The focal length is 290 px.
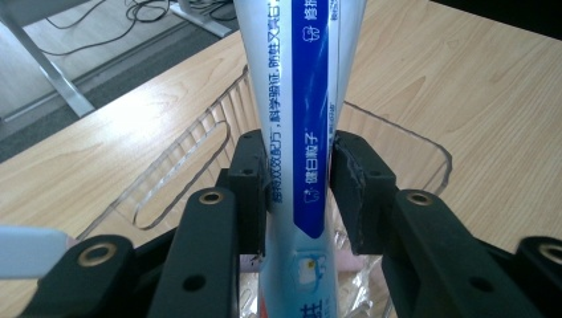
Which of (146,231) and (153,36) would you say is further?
(153,36)

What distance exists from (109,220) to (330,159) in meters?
0.19

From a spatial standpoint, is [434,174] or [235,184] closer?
[235,184]

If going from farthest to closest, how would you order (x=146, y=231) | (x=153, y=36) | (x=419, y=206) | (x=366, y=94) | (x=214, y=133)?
(x=153, y=36), (x=366, y=94), (x=214, y=133), (x=146, y=231), (x=419, y=206)

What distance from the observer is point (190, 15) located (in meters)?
1.50

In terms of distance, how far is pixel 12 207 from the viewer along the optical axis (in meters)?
0.22

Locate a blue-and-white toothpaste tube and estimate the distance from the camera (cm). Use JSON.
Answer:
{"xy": [301, 119], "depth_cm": 8.8}

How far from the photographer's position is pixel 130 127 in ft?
0.88

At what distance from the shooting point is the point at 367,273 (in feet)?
0.59

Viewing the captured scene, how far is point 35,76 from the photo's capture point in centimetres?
128.4

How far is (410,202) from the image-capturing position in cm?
7.4

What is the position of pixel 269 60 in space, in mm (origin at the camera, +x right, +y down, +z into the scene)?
(-3, -29, 85)

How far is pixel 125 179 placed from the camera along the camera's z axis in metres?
0.23

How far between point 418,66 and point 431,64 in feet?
0.05

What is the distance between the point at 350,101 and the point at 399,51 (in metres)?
0.10

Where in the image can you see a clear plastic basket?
(424, 142)

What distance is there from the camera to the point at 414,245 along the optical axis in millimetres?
64

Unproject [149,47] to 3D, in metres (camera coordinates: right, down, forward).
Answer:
(-0.645, -0.549, 1.399)

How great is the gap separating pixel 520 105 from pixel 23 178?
44.1 cm
